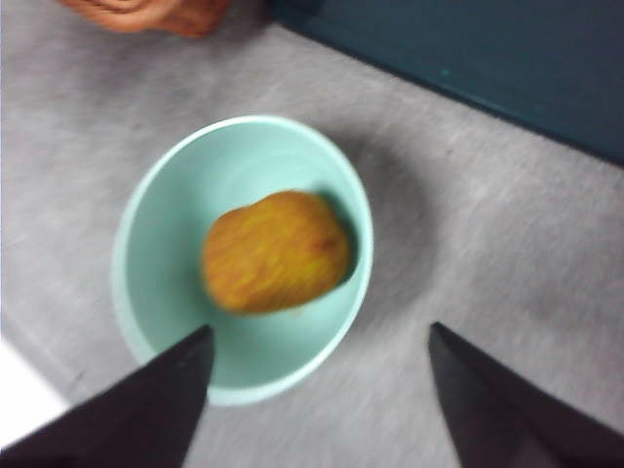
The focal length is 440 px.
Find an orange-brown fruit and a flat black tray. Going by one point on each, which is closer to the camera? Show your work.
Orange-brown fruit: pixel (276, 253), depth ≈ 19.5 cm
Flat black tray: pixel (468, 58), depth ≈ 22.5 cm
Compare the depths: 19.5 < 22.5
Closer to the camera: orange-brown fruit
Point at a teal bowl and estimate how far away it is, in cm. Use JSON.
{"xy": [155, 224], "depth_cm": 21.7}
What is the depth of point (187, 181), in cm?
21.7
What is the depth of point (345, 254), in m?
0.21
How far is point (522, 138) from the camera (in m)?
0.21
